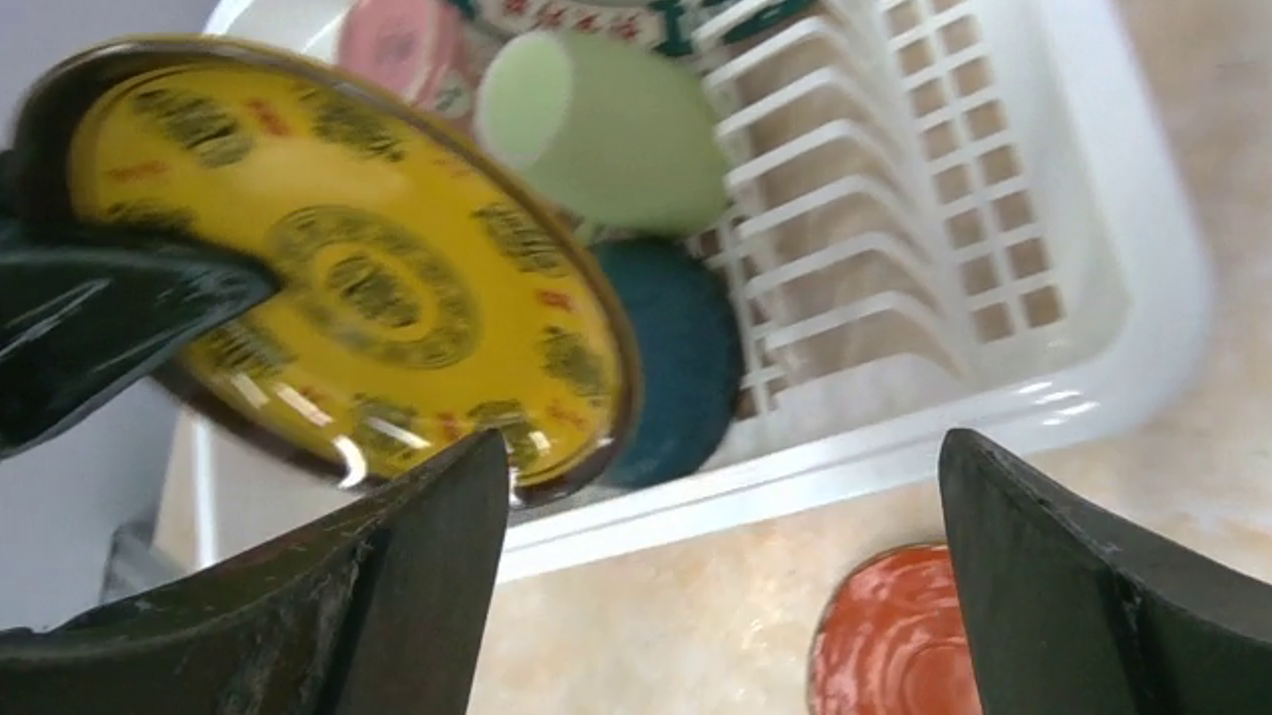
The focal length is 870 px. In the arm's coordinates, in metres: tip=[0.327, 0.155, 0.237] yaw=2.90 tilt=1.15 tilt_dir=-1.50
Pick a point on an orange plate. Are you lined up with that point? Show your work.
Orange plate: pixel (892, 685)
Going straight down, the gripper lands at: (904, 460)
Offset right in the picture ≈ -0.067 m
Offset up in the picture ≈ -0.084 m
Picture right, in the arm's axes = (cos(yaw), sin(yaw)) = (cos(2.90), sin(2.90)) = (-0.971, 0.239)
Picture up, in the arm's axes = (-sin(yaw), cos(yaw)) = (-0.239, -0.971)
Move = offset right * picture right + offset up * picture up = -0.067 * (-0.971, 0.239) + (-0.084) * (-0.239, -0.971) = (0.085, 0.066) m
New position = tip + move = (0.327, 0.155) + (0.085, 0.066) = (0.412, 0.221) m
Length of the move = sqrt(0.085^2 + 0.066^2) = 0.108 m
Lined up (within 0.02 m)? 0.108 >= 0.02, so no
